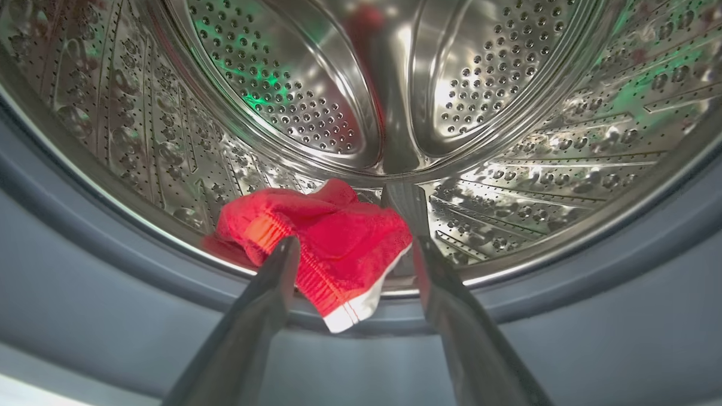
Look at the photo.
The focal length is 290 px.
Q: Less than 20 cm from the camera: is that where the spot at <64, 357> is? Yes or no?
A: yes
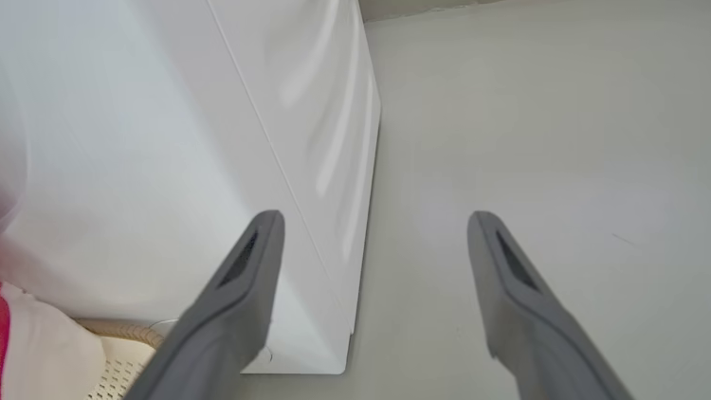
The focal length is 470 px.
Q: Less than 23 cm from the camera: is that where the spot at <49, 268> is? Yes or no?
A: no
